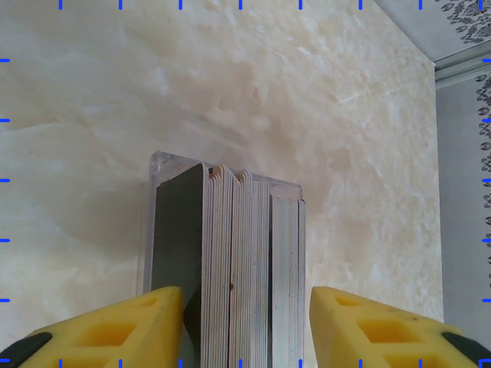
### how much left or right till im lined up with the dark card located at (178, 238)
Looks like 26mm left.

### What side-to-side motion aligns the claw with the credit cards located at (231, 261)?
About 6mm left, I think.

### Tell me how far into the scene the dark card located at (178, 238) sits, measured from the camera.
It's about 112mm away.

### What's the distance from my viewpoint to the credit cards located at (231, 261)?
That's 104mm.

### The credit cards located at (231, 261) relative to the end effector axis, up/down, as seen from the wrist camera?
4mm up.

